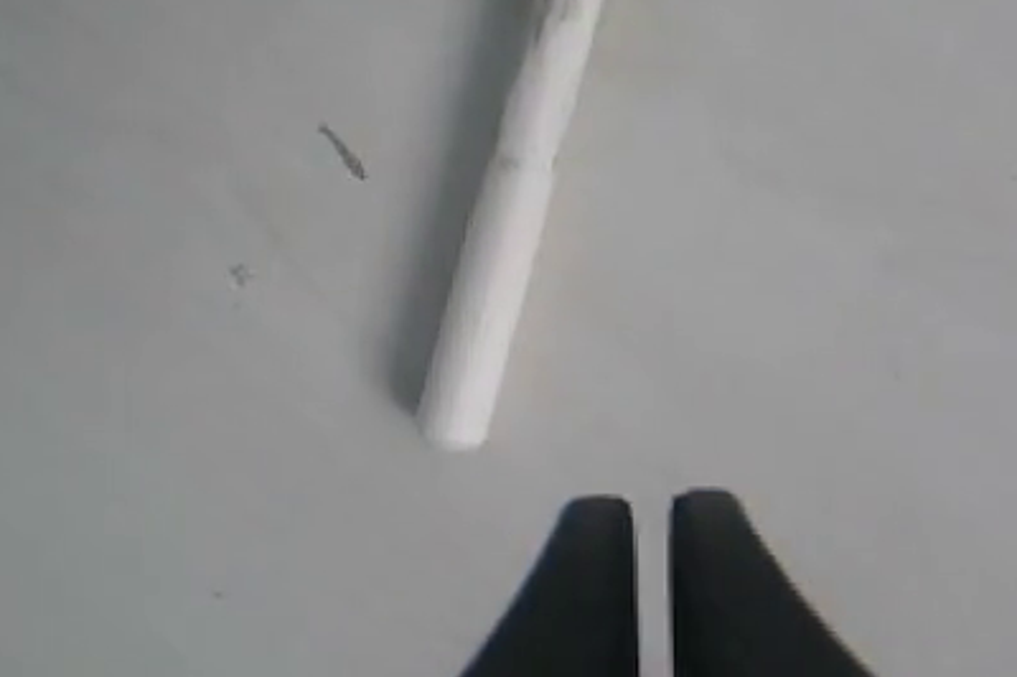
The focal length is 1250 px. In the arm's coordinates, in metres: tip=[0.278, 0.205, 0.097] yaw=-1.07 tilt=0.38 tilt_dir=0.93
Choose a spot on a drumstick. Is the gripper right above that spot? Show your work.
Drumstick: at (535, 118)
Where the gripper would land: (729, 411)
Error right in the image ≈ -0.040 m
Error up in the image ≈ 0.056 m
Image right, in the arm's axes = (cos(yaw), sin(yaw)) = (cos(-1.07), sin(-1.07)) = (0.480, -0.877)
Image up, in the arm's axes = (-sin(yaw), cos(yaw)) = (0.877, 0.480)
Move = error right × image right + error up × image up = -0.040 × (0.480, -0.877) + 0.056 × (0.877, 0.480) = (0.030, 0.062) m
New position = tip + move = (0.278, 0.205) + (0.030, 0.062) = (0.308, 0.267) m
Distance to move = √(0.030² + 0.062²) = 0.069 m
Lined up (within 0.02 m)? 0.069 ≥ 0.02, so no
